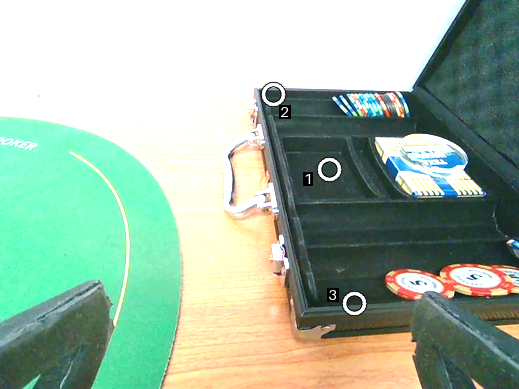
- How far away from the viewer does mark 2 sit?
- 37.7 cm
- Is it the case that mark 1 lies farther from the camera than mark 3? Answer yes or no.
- Yes
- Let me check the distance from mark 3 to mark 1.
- 14.4 cm
